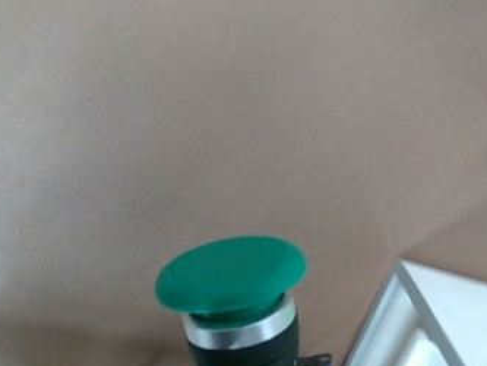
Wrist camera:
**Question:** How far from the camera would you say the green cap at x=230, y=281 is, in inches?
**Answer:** about 6 inches

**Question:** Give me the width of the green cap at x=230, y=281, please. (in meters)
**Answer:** about 0.04 meters

